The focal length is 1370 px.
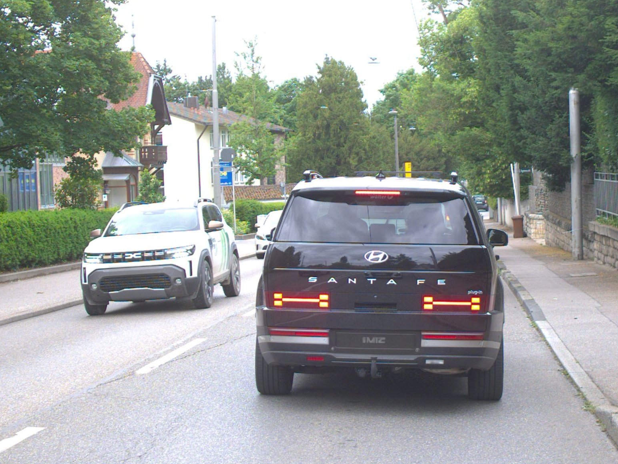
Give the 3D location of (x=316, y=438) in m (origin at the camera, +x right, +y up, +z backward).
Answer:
(0.05, -1.36, -9.09)

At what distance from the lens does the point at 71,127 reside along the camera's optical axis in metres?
37.2

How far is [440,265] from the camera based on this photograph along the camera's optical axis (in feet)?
31.0

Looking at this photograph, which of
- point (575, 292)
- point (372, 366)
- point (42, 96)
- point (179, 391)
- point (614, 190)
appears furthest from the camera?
point (42, 96)

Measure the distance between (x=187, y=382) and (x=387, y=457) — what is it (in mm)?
3712

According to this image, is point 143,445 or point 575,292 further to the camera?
point 575,292

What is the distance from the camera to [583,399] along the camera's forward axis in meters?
11.0

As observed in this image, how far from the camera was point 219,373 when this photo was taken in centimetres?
1246

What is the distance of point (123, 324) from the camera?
1821 centimetres

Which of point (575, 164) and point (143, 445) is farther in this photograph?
point (575, 164)

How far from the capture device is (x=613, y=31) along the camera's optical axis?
20.5 metres

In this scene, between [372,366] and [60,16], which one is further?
[60,16]

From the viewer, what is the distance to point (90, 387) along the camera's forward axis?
37.1 feet

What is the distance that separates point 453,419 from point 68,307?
12.9 metres

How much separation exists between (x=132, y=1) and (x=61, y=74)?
13.7 ft

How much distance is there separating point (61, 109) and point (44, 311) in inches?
674

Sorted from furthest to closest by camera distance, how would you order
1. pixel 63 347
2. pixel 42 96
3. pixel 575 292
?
pixel 42 96, pixel 575 292, pixel 63 347

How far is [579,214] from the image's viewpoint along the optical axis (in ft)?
123

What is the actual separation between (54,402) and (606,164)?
23.0 meters

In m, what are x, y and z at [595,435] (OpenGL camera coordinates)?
(1.93, -1.36, -9.22)

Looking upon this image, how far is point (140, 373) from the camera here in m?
12.2

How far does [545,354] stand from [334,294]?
5.22 metres

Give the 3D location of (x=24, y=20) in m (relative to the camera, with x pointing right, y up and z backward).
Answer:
(-7.27, 5.35, -34.88)
